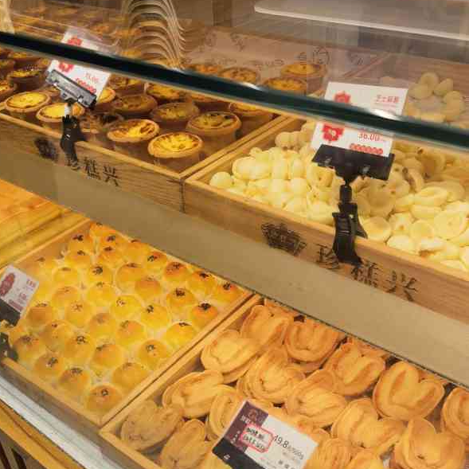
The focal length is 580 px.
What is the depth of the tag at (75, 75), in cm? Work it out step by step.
Opposite edges: (94, 37), (65, 99)
Actual span ~ 9.0 cm
Span in pixels = sqrt((94 - 65)**2 + (99 - 37)**2) = 68 px
Distance from the camera = focal length * actual span / span in pixels = 580 * 9.0 / 68 = 76.8 cm
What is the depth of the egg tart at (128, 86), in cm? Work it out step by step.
Opposite edges: (107, 84), (144, 89)
Actual span ~ 6.3 cm
Span in pixels = sqrt((144 - 107)**2 + (89 - 84)**2) = 37 px
Distance from the camera = focal length * actual span / span in pixels = 580 * 6.3 / 37 = 98.8 cm
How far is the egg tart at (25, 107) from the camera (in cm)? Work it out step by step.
Opposite edges: (4, 103), (50, 100)
Actual span ~ 7.4 cm
Span in pixels = sqrt((50 - 4)**2 + (103 - 100)**2) = 46 px
Distance from the camera = focal length * actual span / span in pixels = 580 * 7.4 / 46 = 93.3 cm
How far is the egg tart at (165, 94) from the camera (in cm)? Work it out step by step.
Opposite edges: (144, 91), (186, 97)
Actual span ~ 6.7 cm
Span in pixels = sqrt((186 - 144)**2 + (97 - 91)**2) = 42 px
Distance from the camera = focal length * actual span / span in pixels = 580 * 6.7 / 42 = 92.5 cm
